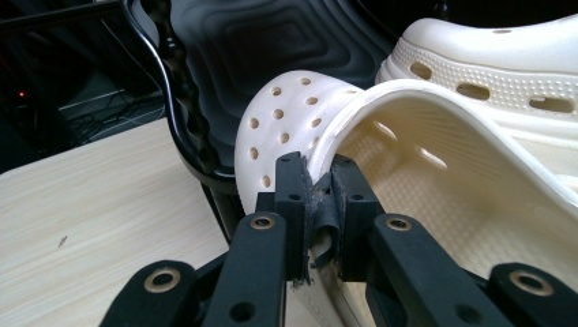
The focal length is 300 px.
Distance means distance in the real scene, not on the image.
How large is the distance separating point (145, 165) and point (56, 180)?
0.13 m

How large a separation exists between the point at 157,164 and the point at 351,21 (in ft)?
1.10

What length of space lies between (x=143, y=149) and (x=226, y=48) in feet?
0.80

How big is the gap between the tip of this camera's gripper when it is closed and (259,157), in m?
0.06

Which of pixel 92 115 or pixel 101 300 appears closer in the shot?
pixel 101 300

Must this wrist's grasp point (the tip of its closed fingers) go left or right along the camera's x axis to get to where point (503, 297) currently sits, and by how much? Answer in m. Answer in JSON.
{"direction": "right", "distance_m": 0.031}

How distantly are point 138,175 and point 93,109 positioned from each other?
1.96 m

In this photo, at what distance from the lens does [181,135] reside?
25.3 cm

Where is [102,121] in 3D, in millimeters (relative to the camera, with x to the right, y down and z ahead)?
(-1236, -278, 1951)

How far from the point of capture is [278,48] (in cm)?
34.4

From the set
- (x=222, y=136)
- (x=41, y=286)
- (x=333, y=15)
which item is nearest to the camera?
(x=222, y=136)

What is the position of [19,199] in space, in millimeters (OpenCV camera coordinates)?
(-378, 50, 412)

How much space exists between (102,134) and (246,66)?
1.88 metres

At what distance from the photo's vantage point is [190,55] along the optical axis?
0.32 metres

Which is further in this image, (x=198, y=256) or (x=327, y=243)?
(x=198, y=256)

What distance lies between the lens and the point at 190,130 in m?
0.22

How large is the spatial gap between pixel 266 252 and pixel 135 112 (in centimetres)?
223.4

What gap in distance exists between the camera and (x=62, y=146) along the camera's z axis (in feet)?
5.14

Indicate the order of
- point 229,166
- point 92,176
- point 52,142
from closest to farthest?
point 229,166 < point 92,176 < point 52,142

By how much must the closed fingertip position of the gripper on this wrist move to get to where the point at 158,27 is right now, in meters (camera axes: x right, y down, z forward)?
(-0.086, -0.088, 0.060)

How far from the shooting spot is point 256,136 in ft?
0.58

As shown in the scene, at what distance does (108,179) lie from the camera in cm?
42.7

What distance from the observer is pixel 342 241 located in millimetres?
81

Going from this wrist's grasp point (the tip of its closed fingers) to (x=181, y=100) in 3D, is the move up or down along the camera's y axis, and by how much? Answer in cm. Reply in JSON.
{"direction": "up", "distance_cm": 5.1}

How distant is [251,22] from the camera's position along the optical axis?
354 millimetres

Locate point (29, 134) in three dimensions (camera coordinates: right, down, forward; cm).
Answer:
(-128.7, -14.7, 145.3)

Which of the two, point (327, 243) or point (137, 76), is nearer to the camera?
point (327, 243)
